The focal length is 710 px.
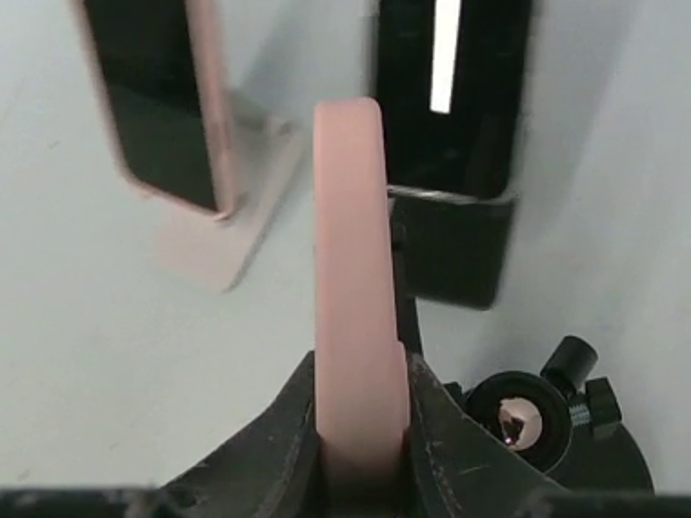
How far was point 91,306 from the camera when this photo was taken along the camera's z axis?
0.44 meters

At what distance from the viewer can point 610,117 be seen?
403 mm

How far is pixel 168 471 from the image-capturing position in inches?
15.38

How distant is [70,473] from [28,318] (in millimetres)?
103

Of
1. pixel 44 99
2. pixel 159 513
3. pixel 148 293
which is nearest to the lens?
pixel 159 513

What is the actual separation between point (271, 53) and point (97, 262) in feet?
0.57

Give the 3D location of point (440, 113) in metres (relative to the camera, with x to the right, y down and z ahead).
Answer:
(0.042, -0.063, 0.312)

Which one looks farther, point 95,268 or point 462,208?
point 95,268

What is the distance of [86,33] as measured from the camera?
0.34m

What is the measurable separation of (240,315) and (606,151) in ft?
0.75

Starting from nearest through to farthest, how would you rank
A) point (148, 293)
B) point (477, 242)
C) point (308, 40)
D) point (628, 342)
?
point (628, 342) < point (477, 242) < point (148, 293) < point (308, 40)

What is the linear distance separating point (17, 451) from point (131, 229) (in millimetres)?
147

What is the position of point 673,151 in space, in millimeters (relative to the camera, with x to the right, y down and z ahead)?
(181, -59, 387)

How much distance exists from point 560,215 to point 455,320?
8.3cm

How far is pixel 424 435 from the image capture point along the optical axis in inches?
3.73

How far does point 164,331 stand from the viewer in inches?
16.56

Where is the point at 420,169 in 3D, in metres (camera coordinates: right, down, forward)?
(0.035, -0.040, 0.326)

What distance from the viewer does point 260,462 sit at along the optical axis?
8.6 cm

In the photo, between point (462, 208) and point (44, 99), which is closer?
point (462, 208)

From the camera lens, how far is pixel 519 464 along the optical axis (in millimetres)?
83

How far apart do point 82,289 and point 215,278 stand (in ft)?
0.30

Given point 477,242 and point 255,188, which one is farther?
point 255,188

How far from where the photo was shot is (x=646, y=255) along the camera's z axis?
37.0 centimetres
